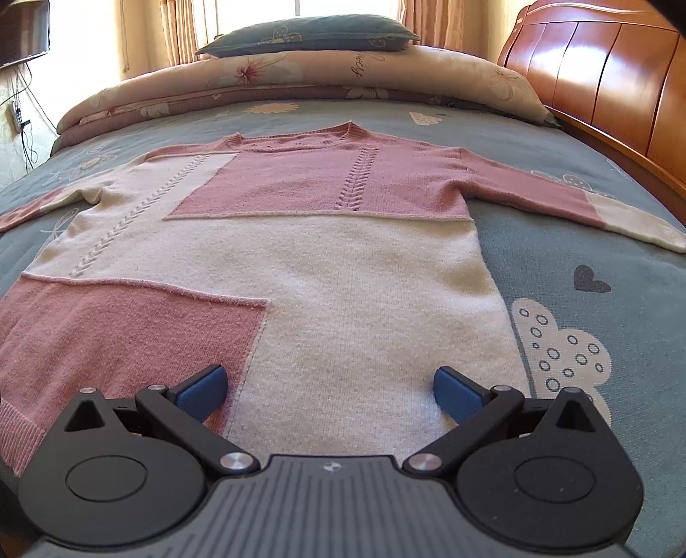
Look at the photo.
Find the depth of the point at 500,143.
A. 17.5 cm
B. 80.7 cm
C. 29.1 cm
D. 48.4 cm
D
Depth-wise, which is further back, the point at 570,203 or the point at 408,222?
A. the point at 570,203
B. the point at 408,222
A
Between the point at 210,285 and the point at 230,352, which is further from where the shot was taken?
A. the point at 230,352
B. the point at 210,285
B
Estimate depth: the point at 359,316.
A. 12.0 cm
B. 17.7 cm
B
